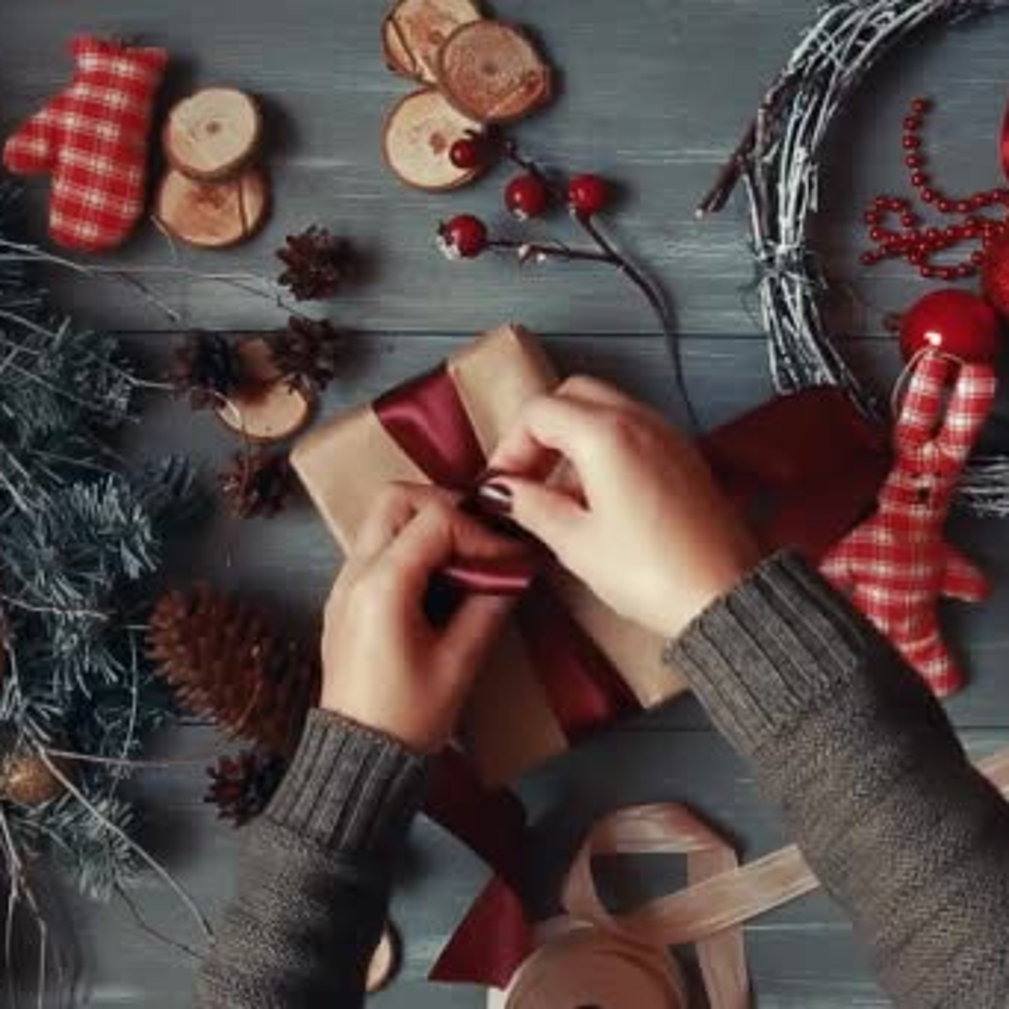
1. Along the viewing direction, how far away is point 865,461 in cm? A rough figure will do. Write numbers in words.
One hundred seven centimetres
2. how far is it the kraft paper gift box @ 511,668 to the red berry sprig @ 538,205
Measure in cm. A rough figure will do. Write numbers in words.
Twenty-one centimetres
3. Distance of the kraft paper gift box @ 511,668 from the lens in cm? A rough figure will do. Write numbers in words.
One hundred eight centimetres
